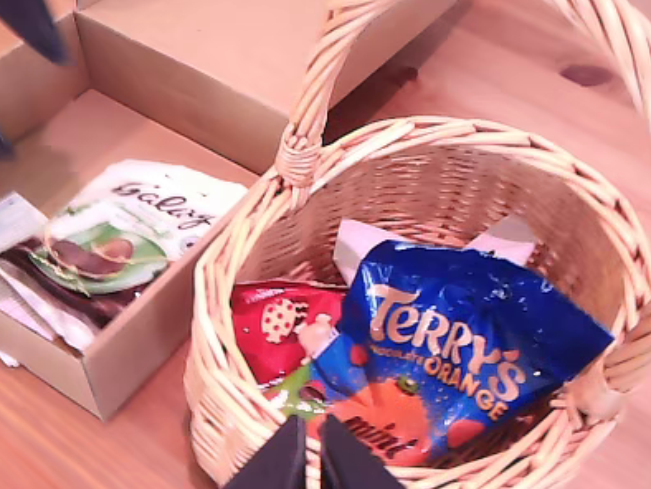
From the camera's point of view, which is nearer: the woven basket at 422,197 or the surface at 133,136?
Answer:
the woven basket at 422,197
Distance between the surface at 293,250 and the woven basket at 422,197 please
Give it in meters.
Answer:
0.082 meters
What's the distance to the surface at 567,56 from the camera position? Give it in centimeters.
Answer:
61.3 centimeters
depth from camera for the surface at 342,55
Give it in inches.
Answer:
11.6 inches
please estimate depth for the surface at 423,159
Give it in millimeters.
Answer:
398 millimeters
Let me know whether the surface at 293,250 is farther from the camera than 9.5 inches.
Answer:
yes
